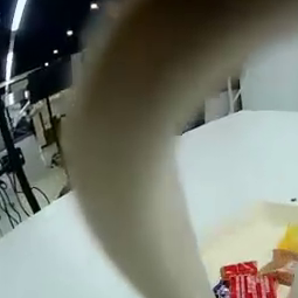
Estimate the camera's range to the container near (246, 232).

From where the picture was taken, the container near (246, 232) is about 27.6cm away.

Depth estimate for the spot at pixel (258, 113), please.

The camera is separated from the spot at pixel (258, 113) by 90.0cm.

Tell me the distance from the camera to the spot at pixel (242, 186).

Looking through the camera, the spot at pixel (242, 186) is about 41.1cm away.

What depth does the camera see the spot at pixel (236, 257) at?

The spot at pixel (236, 257) sits 24.5cm from the camera.

From the camera, how far is the spot at pixel (58, 297)?

The photo places the spot at pixel (58, 297) at a depth of 28.7cm.

What's the range from the camera to the spot at pixel (69, 77)?

The spot at pixel (69, 77) has a depth from the camera of 259.8cm.

